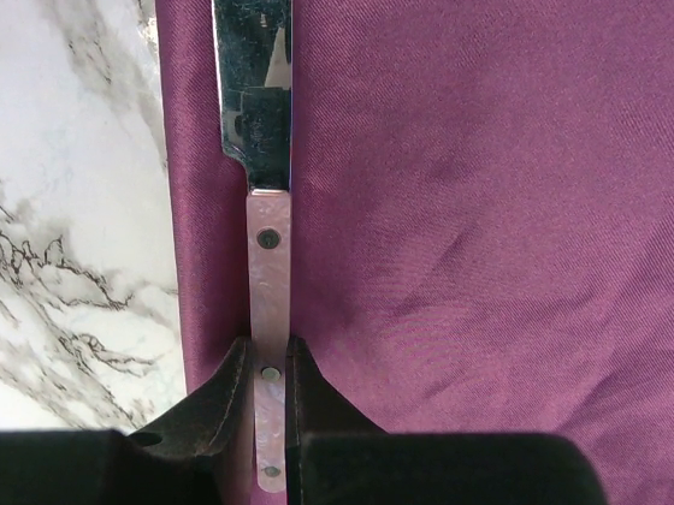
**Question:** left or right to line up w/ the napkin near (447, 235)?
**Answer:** Confirmed: right.

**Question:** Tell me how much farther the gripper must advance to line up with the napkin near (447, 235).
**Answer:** Around 1.1 centimeters forward.

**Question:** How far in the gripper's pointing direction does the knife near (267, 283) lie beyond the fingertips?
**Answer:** Estimated 0.5 centimeters.

